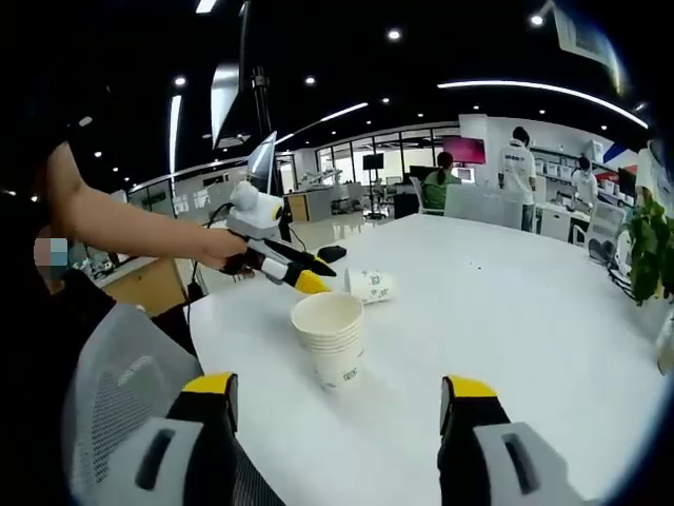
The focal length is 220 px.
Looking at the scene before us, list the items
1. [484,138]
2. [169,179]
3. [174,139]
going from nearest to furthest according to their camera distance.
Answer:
1. [174,139]
2. [484,138]
3. [169,179]

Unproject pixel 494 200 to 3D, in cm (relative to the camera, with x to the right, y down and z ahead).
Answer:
(77.8, -35.7, 86.2)

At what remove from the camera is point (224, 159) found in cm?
492.8

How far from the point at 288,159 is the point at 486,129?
15.770 feet

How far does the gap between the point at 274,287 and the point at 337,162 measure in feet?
17.940

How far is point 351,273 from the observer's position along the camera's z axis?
1.279ft

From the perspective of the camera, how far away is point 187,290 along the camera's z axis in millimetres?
1846

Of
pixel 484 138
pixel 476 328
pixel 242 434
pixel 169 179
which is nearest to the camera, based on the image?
pixel 242 434

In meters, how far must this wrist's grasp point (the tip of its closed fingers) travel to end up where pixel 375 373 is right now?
0.161

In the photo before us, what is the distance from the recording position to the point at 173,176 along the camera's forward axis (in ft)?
14.143

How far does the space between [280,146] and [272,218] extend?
19.205ft

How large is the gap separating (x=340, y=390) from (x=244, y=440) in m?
0.131

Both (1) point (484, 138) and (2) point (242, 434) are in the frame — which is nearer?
(2) point (242, 434)

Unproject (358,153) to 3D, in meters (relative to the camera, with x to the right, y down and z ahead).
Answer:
(0.529, -3.045, 5.078)

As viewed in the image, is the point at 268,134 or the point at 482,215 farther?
the point at 482,215

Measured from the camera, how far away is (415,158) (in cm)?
479.3

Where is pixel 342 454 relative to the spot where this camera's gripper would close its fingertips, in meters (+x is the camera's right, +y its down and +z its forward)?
(-0.006, 0.125, 0.038)

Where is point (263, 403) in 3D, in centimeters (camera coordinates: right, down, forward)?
(-9.2, 16.3, 23.2)

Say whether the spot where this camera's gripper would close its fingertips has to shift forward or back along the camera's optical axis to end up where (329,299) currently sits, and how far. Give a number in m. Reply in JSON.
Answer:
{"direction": "forward", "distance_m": 0.120}

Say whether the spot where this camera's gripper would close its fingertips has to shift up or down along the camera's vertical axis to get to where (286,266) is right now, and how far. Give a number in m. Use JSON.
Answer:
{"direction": "up", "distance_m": 0.063}

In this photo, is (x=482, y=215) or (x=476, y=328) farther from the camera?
(x=482, y=215)

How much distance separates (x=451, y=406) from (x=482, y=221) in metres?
1.130

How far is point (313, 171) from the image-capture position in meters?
5.260

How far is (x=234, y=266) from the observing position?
12.72 inches

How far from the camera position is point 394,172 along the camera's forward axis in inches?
197.52

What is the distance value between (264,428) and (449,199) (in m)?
1.245

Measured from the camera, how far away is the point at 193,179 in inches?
183.10
